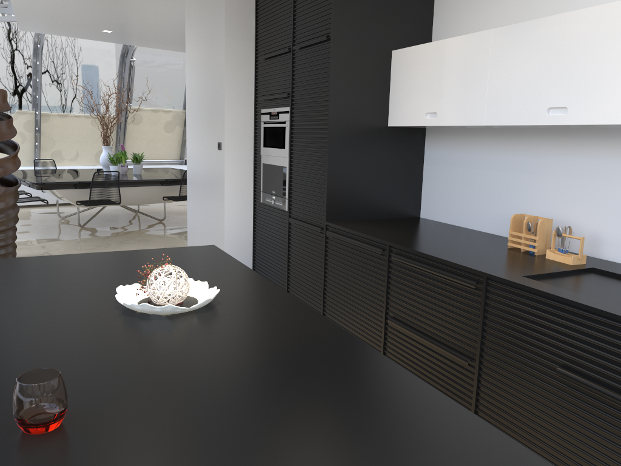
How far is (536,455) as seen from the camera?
100 centimetres

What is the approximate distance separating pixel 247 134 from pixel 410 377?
12.5 feet

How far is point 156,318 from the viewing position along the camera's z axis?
1683mm

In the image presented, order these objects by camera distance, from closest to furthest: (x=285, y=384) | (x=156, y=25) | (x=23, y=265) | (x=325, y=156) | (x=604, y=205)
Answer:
(x=285, y=384)
(x=23, y=265)
(x=604, y=205)
(x=325, y=156)
(x=156, y=25)

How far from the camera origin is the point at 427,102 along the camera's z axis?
342 centimetres

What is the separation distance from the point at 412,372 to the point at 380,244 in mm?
737

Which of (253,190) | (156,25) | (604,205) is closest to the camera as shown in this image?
(604,205)

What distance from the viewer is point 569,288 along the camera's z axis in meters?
2.25

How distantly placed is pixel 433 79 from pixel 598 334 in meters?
1.96

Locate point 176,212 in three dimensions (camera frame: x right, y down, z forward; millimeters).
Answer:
(-2454, -371, 9824)

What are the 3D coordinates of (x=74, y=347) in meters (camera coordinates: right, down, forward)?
(-0.63, 0.31, 1.44)

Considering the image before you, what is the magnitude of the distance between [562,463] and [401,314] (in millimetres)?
1121

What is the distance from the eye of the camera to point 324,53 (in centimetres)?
364

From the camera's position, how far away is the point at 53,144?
10309 millimetres

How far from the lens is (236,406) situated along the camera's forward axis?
1.15 m

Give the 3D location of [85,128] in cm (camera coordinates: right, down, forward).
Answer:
(-442, -204, 1055)

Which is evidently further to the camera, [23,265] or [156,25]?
[156,25]

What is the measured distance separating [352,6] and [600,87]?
1.75 metres

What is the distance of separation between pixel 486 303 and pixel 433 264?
1.25 ft

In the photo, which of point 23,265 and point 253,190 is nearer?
point 23,265

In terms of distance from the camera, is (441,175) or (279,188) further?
(279,188)

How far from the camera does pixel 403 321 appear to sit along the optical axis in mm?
2994

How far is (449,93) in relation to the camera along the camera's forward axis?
324 cm
